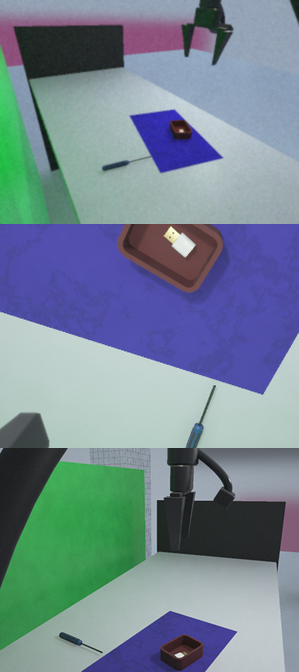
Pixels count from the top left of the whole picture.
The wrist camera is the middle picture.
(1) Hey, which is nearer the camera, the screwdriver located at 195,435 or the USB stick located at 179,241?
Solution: USB stick
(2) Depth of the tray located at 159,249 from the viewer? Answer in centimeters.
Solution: 34.8
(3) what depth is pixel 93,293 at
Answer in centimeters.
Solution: 38.8
